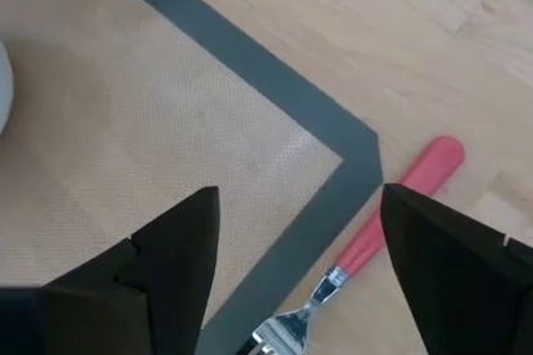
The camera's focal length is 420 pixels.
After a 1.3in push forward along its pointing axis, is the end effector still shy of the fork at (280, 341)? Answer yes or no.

Yes.

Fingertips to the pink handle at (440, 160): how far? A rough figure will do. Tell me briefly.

6in in a straight line.

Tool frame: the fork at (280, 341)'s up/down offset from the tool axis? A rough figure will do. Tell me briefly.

Roughly 5in down.

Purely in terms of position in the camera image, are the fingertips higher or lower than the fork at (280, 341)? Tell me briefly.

In the camera image, the fingertips appear higher than the fork at (280, 341).

